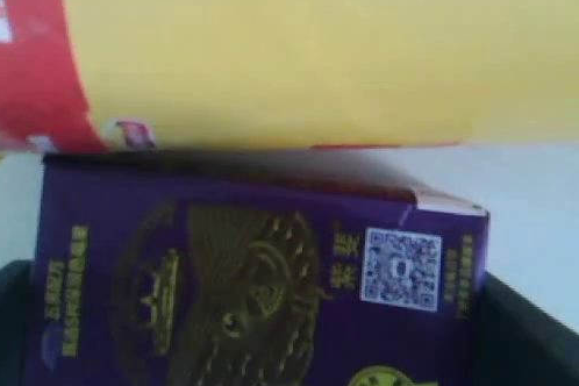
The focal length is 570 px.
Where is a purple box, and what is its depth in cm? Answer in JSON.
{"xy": [278, 309], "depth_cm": 10.6}
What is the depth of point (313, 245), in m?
0.106
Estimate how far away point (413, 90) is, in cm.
8.0
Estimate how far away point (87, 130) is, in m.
0.088
